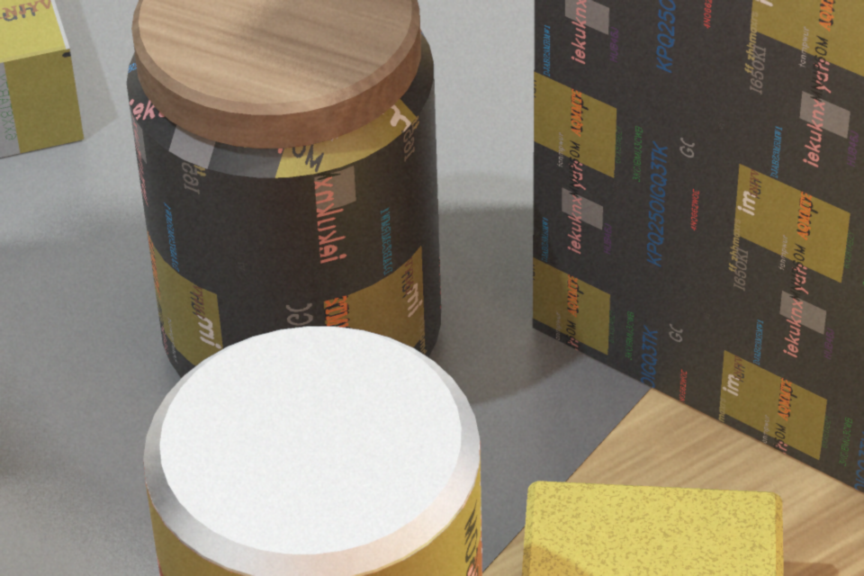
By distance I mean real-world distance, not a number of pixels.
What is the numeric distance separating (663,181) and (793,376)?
0.06m

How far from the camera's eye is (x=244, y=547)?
21.94 inches

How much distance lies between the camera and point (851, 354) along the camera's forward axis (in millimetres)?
674

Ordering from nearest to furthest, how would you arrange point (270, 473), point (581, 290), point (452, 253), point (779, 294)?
point (270, 473) → point (779, 294) → point (581, 290) → point (452, 253)

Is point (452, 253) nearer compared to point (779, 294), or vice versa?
point (779, 294)

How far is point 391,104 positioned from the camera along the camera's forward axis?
2.172 ft

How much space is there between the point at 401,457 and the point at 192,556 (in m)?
0.05

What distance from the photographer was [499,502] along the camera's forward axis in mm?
706

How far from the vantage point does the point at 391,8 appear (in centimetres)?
66.9

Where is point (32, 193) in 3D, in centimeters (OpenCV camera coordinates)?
(-12.0, -2.9, 79.6)

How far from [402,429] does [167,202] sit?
0.13 meters

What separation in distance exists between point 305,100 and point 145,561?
135 millimetres

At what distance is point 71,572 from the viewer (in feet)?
2.27

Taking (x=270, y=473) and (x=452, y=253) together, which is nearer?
(x=270, y=473)

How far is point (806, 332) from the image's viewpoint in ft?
2.23

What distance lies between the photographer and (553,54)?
2.208 ft

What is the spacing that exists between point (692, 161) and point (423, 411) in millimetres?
122

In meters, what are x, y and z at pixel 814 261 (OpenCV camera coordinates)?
(0.096, -0.007, 0.661)

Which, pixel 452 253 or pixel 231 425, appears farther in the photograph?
pixel 452 253

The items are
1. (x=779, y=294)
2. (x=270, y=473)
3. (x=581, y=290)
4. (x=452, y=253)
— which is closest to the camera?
(x=270, y=473)

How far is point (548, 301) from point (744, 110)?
11.5 centimetres

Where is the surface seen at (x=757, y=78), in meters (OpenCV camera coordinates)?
(0.078, -0.050, 0.633)

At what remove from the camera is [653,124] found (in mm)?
666
